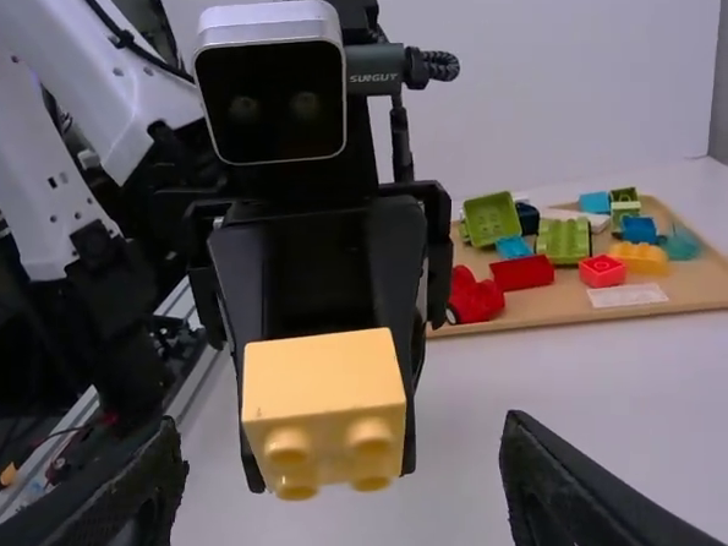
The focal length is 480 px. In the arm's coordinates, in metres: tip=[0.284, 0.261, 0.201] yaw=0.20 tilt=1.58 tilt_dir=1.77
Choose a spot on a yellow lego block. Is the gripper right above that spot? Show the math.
Yellow lego block: at (324, 408)
Spot straight below the gripper: (341, 440)
Error right in the image ≈ -0.002 m
Error up in the image ≈ 0.001 m
Image right, in the arm's axes = (cos(yaw), sin(yaw)) = (cos(0.20), sin(0.20)) = (0.980, 0.199)
Image up, in the arm's axes = (-sin(yaw), cos(yaw)) = (-0.199, 0.980)
Move = error right × image right + error up × image up = -0.002 × (0.980, 0.199) + 0.001 × (-0.199, 0.980) = (-0.002, 0.001) m
Target = tip + move = (0.284, 0.261) + (-0.002, 0.001) = (0.282, 0.262) m
Distance to move = √((-0.002)² + 0.001²) = 0.002 m
Lined up (within 0.02 m)? 0.002 < 0.02, so yes
